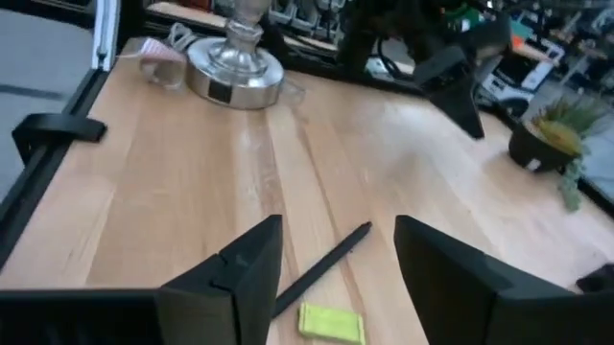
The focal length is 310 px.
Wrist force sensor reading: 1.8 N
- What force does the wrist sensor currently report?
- 1.8 N
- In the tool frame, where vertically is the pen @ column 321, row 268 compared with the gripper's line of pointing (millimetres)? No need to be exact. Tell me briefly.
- Just 102 millimeters down.
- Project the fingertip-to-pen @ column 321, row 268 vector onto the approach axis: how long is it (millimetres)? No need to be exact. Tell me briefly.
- 113 millimeters in the pointing direction.
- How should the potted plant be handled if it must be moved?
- It should be grasped gently by its container and kept upright, without squeezing the leaves.
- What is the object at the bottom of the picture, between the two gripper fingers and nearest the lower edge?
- It is a small, flat, yellow-green rectangular object.
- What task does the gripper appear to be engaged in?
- The open gripper appears to be approaching the small items on the tabletop, possibly to pick one up.
